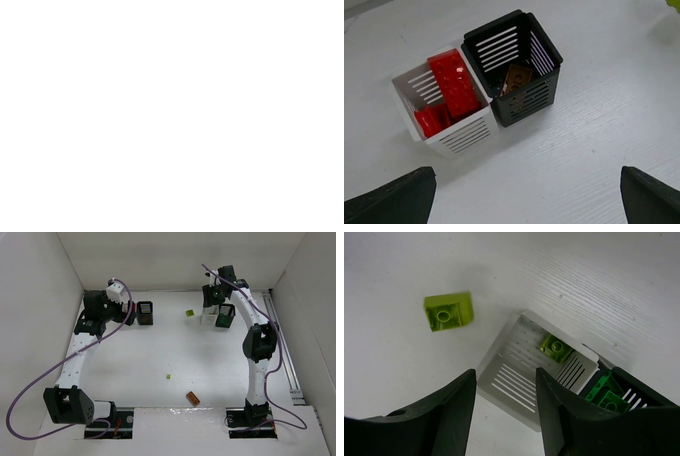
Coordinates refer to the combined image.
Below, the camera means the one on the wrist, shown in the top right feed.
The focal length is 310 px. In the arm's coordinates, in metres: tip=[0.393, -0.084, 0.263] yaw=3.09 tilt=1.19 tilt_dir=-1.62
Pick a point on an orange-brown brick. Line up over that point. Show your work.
Orange-brown brick: pixel (516, 77)
Going straight down, the gripper lands at: (532, 211)
Offset right in the picture ≈ -0.022 m
Offset up in the picture ≈ 0.175 m
Picture right, in the arm's axes = (cos(yaw), sin(yaw)) = (cos(3.09), sin(3.09)) = (-0.999, 0.052)
Picture up, in the arm's axes = (-sin(yaw), cos(yaw)) = (-0.052, -0.999)
Move = offset right * picture right + offset up * picture up = -0.022 * (-0.999, 0.052) + 0.175 * (-0.052, -0.999) = (0.013, -0.176) m
Target = tip + move = (0.393, -0.084) + (0.013, -0.176) = (0.406, -0.260) m
Distance to move = sqrt(0.013^2 + (-0.176)^2) = 0.176 m
Lined up to begin with (within 0.02 m)? 0.176 >= 0.02, so no
